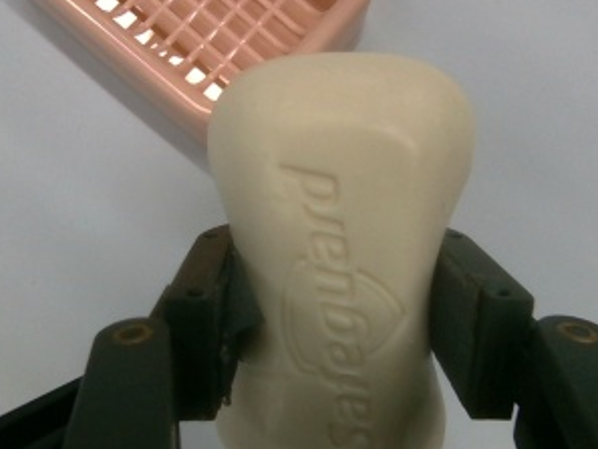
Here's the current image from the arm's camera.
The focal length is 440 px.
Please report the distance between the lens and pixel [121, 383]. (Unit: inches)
~2.3 inches
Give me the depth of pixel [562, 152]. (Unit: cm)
~18.1 centimetres
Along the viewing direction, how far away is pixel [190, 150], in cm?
~16.9 centimetres
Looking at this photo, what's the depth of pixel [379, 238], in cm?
~8.1 centimetres
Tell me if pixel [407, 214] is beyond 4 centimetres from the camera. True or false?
true
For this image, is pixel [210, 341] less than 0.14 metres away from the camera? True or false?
true
